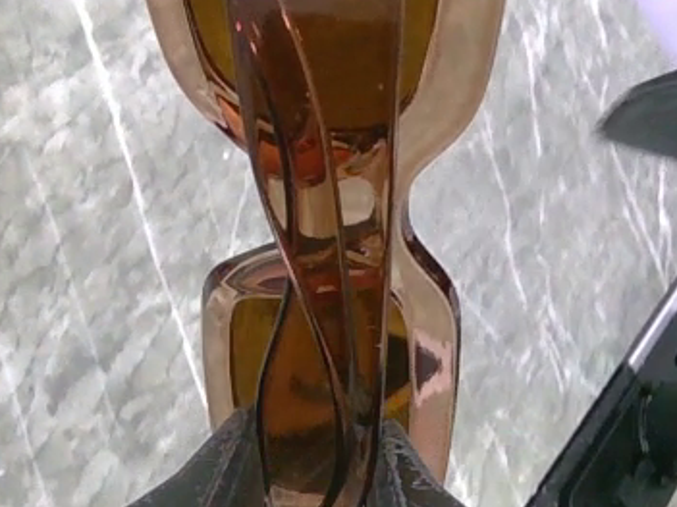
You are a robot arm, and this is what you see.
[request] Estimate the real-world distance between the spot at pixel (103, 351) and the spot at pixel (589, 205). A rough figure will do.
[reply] Looks like 35 centimeters.
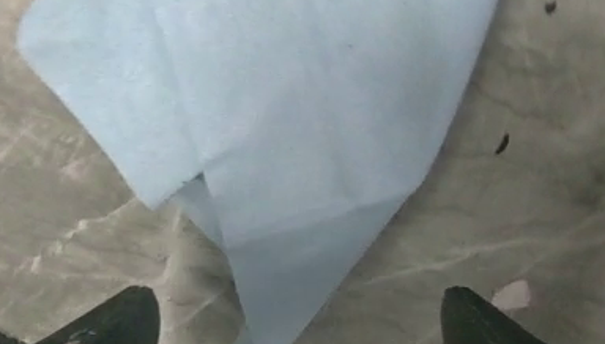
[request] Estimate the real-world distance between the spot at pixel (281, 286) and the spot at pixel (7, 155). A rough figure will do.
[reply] Looks like 7 centimeters.
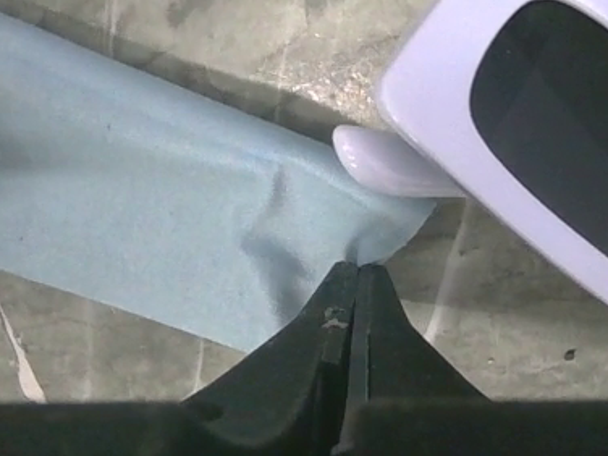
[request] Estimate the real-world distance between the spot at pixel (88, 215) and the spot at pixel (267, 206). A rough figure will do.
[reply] Looks like 4 centimeters.
